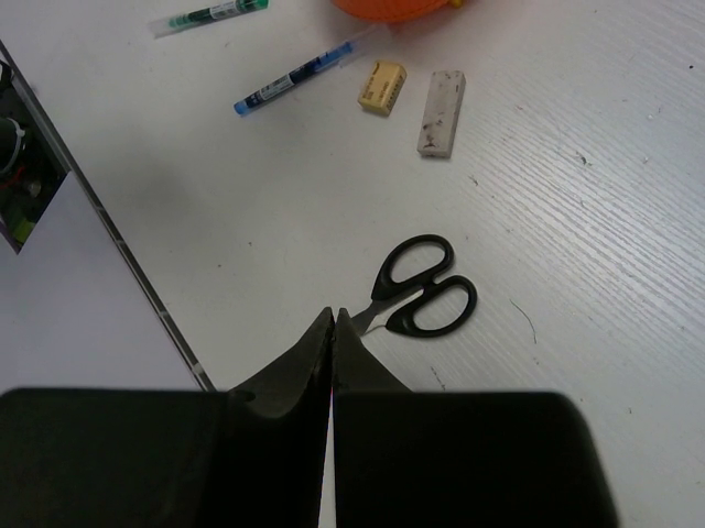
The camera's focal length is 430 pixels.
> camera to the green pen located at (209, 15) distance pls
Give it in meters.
~0.390 m
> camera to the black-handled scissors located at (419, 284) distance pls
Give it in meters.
~0.273 m
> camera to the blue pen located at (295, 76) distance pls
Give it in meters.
~0.335 m
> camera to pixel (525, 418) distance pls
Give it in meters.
~0.032 m
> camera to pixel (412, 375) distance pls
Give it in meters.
~0.274 m
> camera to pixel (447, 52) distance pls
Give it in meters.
~0.289 m
